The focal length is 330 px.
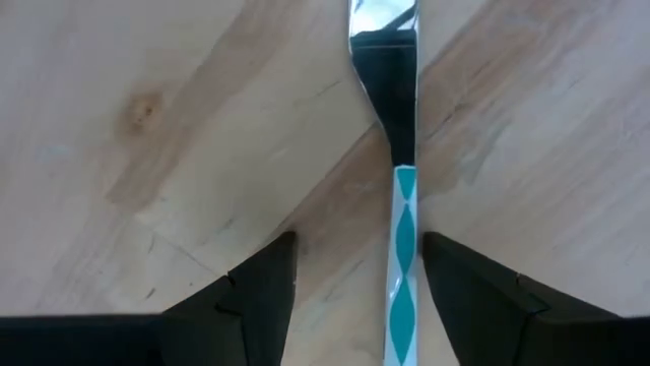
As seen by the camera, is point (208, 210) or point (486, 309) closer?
point (486, 309)

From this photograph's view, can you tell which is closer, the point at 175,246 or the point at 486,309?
the point at 486,309

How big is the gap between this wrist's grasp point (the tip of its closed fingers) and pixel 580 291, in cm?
8.1

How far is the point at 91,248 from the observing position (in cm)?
10.0

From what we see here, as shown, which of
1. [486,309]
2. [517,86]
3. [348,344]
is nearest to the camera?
[486,309]

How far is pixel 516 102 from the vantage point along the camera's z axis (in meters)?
0.094

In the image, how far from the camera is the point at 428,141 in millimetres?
96

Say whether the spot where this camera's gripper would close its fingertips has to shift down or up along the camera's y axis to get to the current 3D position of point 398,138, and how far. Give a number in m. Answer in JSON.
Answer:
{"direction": "up", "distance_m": 0.032}

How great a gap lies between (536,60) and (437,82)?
2.8 cm

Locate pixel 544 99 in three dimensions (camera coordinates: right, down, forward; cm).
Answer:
(6.2, -2.5, 9.4)

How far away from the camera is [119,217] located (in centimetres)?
9.8

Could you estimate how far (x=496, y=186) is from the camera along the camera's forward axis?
101 mm

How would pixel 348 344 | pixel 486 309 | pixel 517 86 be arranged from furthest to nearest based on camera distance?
pixel 348 344 > pixel 517 86 > pixel 486 309

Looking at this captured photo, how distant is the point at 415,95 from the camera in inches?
3.54

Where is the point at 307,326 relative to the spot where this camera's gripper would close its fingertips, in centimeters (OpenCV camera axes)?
(-1.7, 2.9, 0.3)

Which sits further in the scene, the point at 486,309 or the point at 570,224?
the point at 570,224

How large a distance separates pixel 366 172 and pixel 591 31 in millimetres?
72

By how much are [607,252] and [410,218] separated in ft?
0.237

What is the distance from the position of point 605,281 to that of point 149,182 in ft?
0.504

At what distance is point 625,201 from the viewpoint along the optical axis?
0.105 m

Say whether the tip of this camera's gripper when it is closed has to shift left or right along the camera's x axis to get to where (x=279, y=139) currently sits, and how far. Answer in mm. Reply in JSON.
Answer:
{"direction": "left", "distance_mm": 24}

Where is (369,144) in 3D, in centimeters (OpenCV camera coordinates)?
(1.2, -1.2, 9.5)

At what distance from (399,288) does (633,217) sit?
0.264ft

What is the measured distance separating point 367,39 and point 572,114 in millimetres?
64

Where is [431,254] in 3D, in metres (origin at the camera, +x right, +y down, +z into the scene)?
(0.031, 0.020, 0.098)

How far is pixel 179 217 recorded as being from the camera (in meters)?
0.099

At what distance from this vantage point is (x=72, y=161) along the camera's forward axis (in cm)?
9.2
